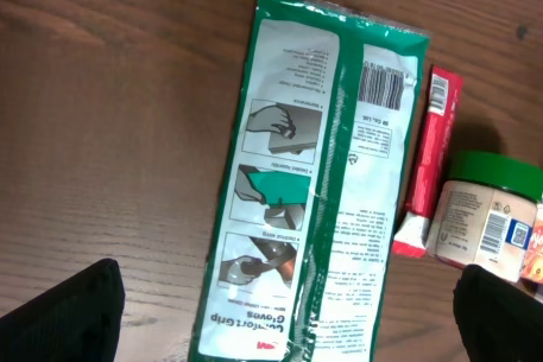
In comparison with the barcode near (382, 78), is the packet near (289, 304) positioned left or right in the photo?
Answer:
left
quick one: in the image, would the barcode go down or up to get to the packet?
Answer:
down
